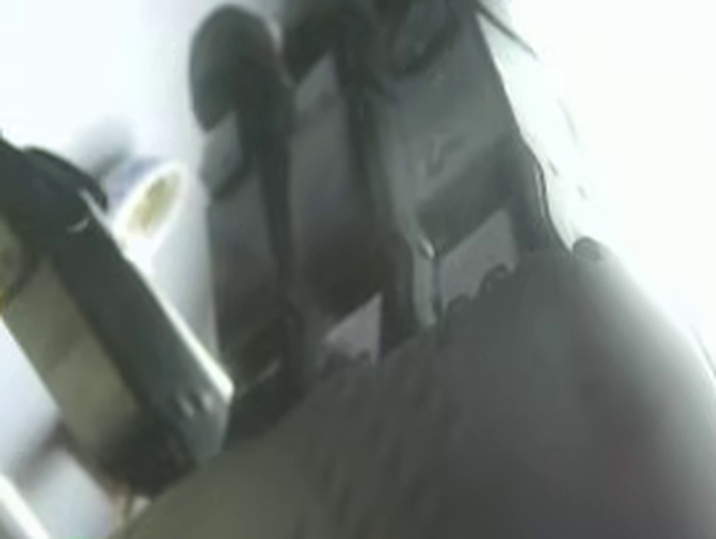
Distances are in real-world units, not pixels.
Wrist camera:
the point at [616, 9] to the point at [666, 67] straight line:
3 cm
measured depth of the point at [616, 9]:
32 cm
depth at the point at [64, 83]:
26 cm
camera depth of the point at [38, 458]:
39 cm
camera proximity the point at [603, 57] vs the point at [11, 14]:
the point at [11, 14]
